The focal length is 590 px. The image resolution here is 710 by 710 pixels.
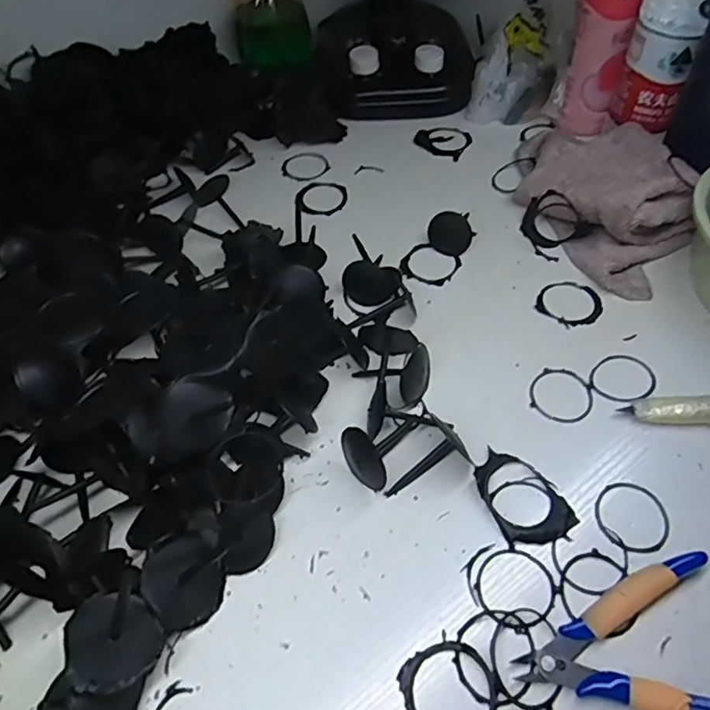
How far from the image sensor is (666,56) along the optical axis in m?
0.477

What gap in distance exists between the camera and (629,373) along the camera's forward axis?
0.414 m

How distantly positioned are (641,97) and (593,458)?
351 mm

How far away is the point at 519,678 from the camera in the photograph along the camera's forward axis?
29.9cm

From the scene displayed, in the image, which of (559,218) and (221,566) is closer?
(221,566)

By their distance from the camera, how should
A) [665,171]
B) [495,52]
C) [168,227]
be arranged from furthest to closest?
[495,52] → [168,227] → [665,171]

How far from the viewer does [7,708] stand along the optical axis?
31.7 centimetres

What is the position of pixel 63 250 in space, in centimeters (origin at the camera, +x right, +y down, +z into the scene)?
(-21.4, -7.7, 44.9)

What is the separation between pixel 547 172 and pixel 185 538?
15.95 inches

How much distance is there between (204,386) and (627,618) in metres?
0.270

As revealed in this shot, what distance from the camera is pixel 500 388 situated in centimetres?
41.5

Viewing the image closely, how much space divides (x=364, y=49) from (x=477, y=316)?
0.344m

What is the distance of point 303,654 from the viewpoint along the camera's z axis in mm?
320

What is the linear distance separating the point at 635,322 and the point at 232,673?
1.184 ft

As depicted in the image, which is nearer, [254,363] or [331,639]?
[331,639]

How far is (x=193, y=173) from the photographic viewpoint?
0.572 m

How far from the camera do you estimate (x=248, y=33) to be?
641mm

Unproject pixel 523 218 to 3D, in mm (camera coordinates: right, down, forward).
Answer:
(152, -122, 514)

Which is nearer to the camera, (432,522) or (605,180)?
(432,522)

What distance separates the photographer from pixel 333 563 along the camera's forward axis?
1.139 feet

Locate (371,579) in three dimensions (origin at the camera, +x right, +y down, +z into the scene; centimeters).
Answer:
(1.0, 12.9, 34.0)

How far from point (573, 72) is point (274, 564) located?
518mm

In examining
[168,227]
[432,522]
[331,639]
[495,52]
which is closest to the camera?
[331,639]
